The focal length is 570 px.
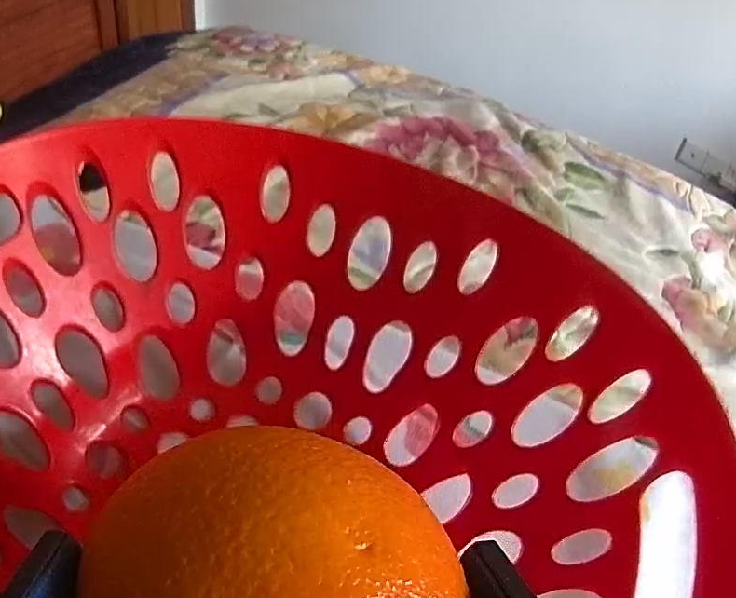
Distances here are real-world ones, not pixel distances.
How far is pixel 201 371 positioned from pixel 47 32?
96.7 cm

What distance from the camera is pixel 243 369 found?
224 millimetres

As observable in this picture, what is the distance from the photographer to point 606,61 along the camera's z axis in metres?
1.563

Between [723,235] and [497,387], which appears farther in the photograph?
[723,235]

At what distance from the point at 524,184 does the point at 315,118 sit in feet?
1.189

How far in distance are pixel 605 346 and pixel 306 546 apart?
0.118 m

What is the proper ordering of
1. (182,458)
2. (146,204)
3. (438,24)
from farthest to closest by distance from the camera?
(438,24), (146,204), (182,458)

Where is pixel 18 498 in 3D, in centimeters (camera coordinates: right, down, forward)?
(-11.4, 6.4, 15.4)

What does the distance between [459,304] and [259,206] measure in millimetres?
81

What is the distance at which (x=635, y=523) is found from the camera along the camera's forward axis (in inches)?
5.16

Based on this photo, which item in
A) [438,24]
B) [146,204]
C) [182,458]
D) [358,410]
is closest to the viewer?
[182,458]

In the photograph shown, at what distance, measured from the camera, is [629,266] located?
79.9 centimetres

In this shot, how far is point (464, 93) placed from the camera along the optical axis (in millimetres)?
1084

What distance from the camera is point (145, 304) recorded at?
0.665ft

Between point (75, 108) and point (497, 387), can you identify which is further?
point (75, 108)

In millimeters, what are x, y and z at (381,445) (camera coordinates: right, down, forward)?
(6, 55, 213)

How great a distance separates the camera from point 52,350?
0.180 metres

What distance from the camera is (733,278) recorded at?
83.1 centimetres

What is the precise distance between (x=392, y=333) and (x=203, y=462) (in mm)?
130

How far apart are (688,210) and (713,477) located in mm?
972

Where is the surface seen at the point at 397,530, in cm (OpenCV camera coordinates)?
(0.6, 3.7, 8.8)

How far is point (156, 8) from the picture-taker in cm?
180.5
